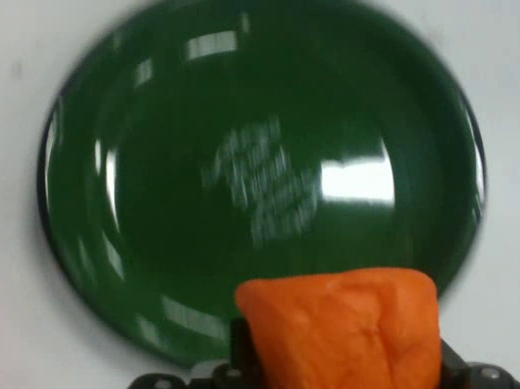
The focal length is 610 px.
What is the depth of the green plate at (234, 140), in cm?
33.4
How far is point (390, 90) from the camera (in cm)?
34.7
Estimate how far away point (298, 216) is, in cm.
33.3
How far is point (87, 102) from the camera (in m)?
0.333
